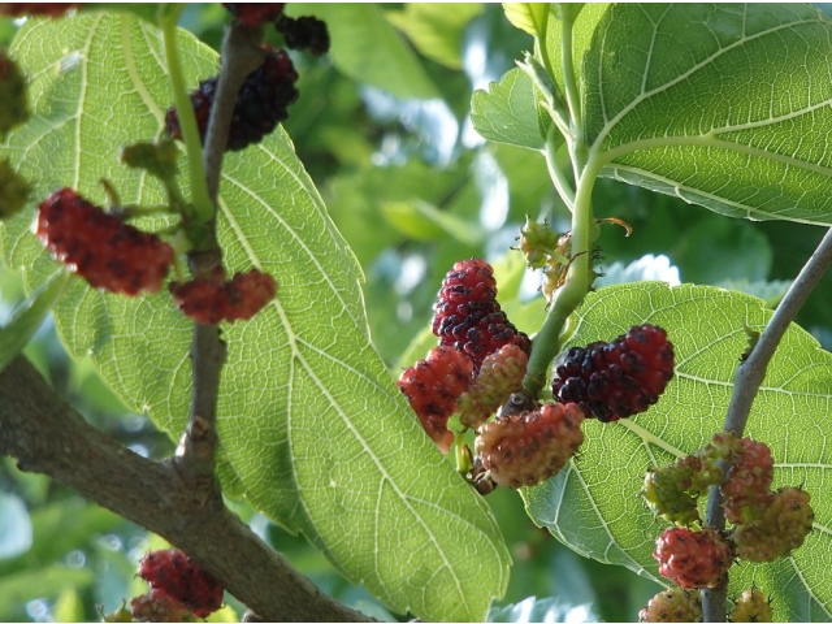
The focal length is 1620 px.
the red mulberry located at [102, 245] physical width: 1.1 centimetres
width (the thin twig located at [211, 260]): 0.4 centimetres
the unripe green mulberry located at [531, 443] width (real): 1.3 centimetres
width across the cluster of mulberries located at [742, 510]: 3.0 centimetres
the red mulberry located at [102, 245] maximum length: 2.2 centimetres
